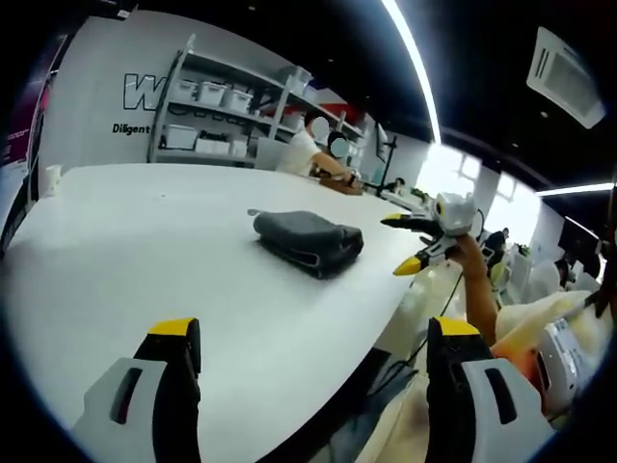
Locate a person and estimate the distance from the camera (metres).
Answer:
[308, 149], 1.651 metres

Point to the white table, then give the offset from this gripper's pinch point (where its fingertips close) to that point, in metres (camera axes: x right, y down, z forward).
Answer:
(145, 251), offset (-0.268, -0.018, 0.124)

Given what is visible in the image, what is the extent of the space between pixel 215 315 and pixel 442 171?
6.539 metres

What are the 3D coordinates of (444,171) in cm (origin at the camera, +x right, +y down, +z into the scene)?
(395.8, -179.1, 496.1)

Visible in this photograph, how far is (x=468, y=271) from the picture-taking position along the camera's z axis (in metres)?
0.329

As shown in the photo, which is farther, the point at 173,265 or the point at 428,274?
the point at 428,274

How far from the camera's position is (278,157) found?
1891mm

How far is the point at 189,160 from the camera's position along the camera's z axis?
2.239 m

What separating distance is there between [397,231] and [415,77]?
3.557 meters

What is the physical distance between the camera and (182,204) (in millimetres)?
456

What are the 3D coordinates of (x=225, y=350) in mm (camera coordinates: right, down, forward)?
(-88, 121, 168)

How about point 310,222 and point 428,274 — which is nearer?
point 310,222

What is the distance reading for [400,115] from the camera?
449.5cm

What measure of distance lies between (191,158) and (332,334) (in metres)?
2.819

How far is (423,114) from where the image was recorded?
3893 mm

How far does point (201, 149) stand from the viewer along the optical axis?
2.041m

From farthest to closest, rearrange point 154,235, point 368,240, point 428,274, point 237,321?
point 428,274 → point 368,240 → point 154,235 → point 237,321

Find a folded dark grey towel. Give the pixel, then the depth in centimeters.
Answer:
[308, 238], 33.8 centimeters

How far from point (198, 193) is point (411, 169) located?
6.324 metres

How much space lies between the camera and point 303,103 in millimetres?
2854
